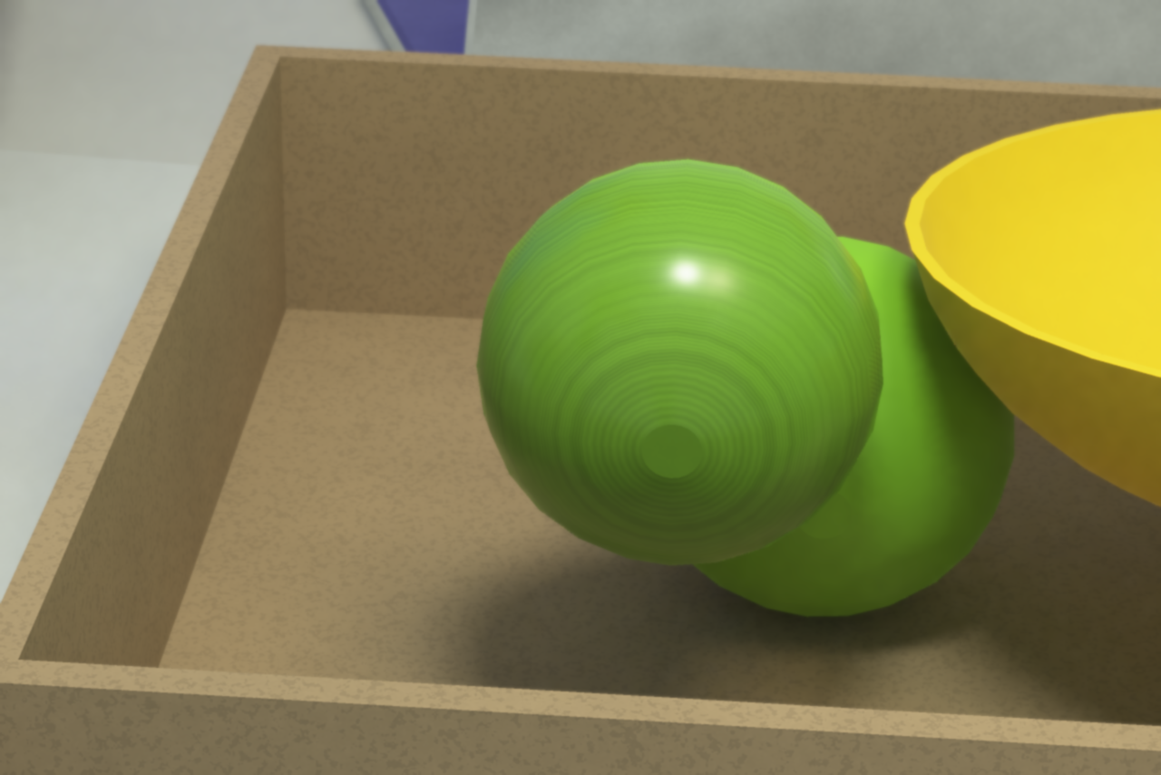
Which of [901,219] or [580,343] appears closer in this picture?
[580,343]

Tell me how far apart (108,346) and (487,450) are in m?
0.12

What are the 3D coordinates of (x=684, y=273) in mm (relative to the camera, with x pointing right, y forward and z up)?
(19, 558, 21)

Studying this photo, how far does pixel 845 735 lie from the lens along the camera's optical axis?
1.661 ft

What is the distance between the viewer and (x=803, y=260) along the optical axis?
0.57 meters

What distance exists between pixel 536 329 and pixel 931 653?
145 mm

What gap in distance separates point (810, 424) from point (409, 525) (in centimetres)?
16.6

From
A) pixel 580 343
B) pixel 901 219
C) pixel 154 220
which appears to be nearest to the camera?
pixel 580 343

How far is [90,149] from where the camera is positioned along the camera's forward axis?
35.69 inches

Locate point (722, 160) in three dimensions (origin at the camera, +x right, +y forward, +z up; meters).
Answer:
(0.037, 0.777, 0.059)

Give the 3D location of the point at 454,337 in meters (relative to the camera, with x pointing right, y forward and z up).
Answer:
(-0.033, 0.793, 0.013)

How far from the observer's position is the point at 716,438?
56.0 cm

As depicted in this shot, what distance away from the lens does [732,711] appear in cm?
51.1

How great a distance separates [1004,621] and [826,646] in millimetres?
42

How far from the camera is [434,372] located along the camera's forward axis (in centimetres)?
77.5

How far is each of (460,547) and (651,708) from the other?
19.1cm

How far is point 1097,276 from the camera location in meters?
0.69

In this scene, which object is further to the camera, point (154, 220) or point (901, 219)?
point (154, 220)

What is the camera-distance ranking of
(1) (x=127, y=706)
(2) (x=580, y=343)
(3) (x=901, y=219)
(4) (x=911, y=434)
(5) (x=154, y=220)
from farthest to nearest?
(5) (x=154, y=220)
(3) (x=901, y=219)
(4) (x=911, y=434)
(2) (x=580, y=343)
(1) (x=127, y=706)

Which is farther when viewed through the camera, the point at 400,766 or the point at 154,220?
the point at 154,220

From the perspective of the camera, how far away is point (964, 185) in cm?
66.3

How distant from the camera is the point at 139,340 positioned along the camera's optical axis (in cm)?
62.8

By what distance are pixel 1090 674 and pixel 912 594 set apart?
0.157 feet
